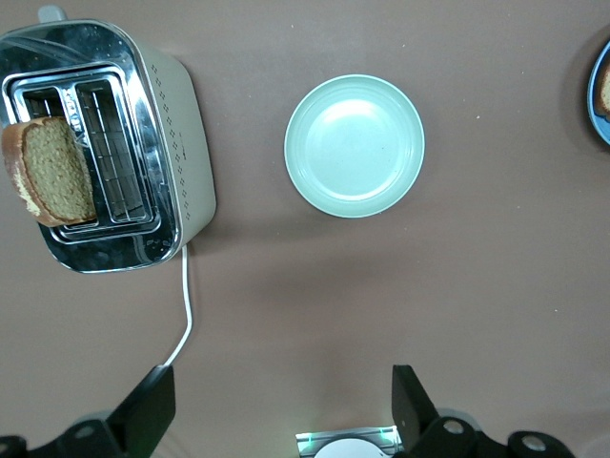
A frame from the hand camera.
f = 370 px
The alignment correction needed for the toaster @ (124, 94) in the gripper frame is 6.6 inches to the left and 7.0 inches up.
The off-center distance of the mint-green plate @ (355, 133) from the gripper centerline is 3.1 inches to the right.
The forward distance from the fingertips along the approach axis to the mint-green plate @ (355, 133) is 15.2 inches.
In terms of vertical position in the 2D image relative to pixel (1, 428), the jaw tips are further up.
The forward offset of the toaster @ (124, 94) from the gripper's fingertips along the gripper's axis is 8.1 inches.
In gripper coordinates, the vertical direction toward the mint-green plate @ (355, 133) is up.
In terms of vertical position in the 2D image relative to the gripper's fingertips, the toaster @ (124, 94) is further up.
